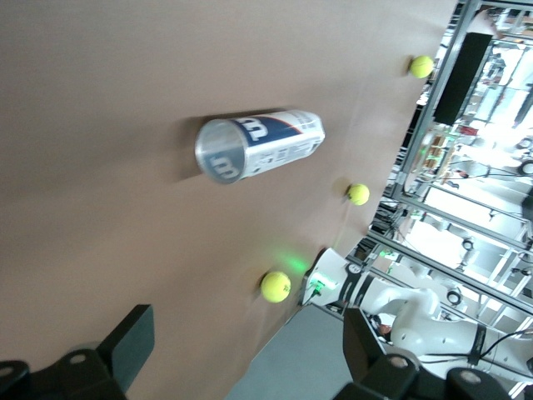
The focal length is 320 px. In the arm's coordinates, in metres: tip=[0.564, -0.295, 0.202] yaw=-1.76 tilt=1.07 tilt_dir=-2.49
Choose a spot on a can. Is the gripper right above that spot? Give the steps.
Can: pixel (236, 149)
Where the gripper would land: (45, 181)
Error right in the image ≈ 0.180 m
Error up in the image ≈ -0.045 m (measured parallel to the ground, though from here the point appears above the landing spot)
Image right, in the arm's axes = (cos(yaw), sin(yaw)) = (cos(-1.76), sin(-1.76)) = (-0.188, -0.982)
Image up, in the arm's axes = (-sin(yaw), cos(yaw)) = (0.982, -0.188)
Move = error right * image right + error up * image up = 0.180 * (-0.188, -0.982) + (-0.045) * (0.982, -0.188) = (-0.078, -0.168) m
New position = tip + move = (0.564, -0.295) + (-0.078, -0.168) = (0.486, -0.463) m
Distance to move = sqrt((-0.078)^2 + (-0.168)^2) = 0.185 m
Lined up (within 0.02 m)? 0.185 >= 0.02, so no
